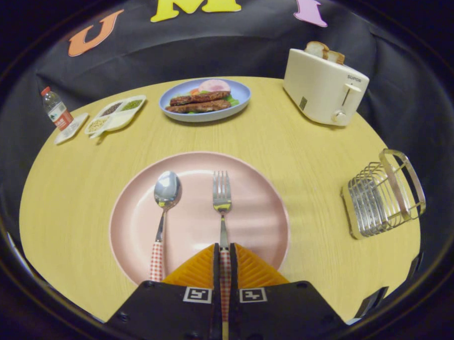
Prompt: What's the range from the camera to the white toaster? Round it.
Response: About 22 centimetres

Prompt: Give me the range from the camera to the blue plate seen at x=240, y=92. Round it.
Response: About 33 centimetres

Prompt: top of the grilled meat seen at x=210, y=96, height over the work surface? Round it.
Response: About 4 centimetres

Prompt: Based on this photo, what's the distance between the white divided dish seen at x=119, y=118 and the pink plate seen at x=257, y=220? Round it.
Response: About 37 centimetres

